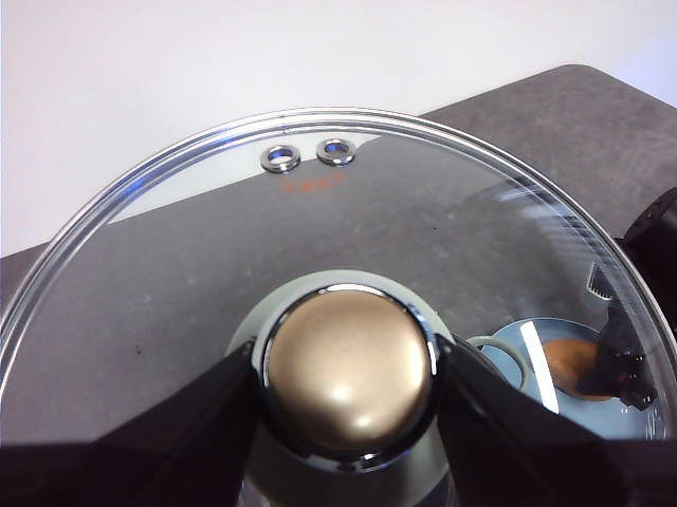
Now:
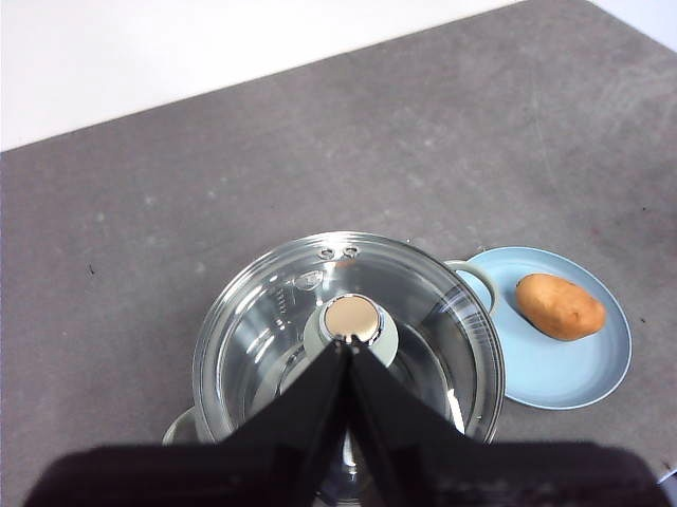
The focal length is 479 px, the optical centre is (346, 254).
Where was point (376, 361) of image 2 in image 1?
on the gripper
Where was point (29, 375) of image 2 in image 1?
hidden
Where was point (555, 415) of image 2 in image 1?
hidden
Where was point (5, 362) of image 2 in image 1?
hidden
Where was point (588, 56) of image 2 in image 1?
[604, 124]
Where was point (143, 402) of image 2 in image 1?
hidden
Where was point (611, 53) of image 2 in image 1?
[627, 120]
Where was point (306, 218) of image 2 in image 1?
hidden
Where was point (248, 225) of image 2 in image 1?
hidden
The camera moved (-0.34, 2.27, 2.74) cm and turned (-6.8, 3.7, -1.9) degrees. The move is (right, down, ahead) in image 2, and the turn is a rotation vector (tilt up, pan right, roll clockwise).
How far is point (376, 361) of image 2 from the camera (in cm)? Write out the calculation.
Match in image 1: it moves with the camera, so can't triangulate
Depth by eye ≈ 11.1 cm
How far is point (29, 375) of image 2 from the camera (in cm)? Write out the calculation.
Match in image 1: hidden, so can't triangulate
Depth by eye ≈ 50.7 cm
